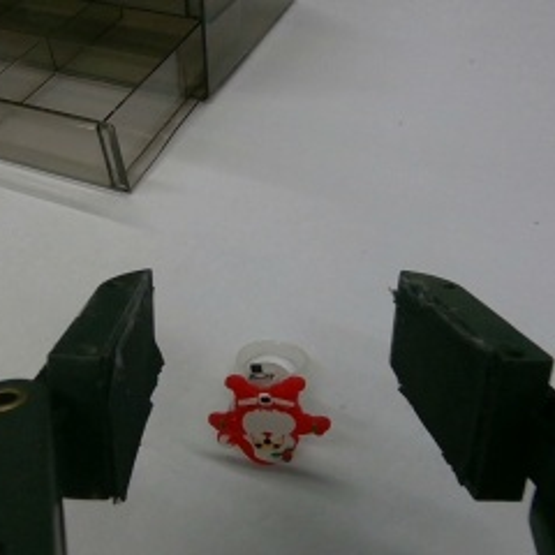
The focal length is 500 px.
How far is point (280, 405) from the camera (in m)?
0.11
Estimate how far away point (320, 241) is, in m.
0.18
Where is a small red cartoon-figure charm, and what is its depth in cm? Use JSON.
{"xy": [264, 422], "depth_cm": 11.7}
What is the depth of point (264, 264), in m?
0.17
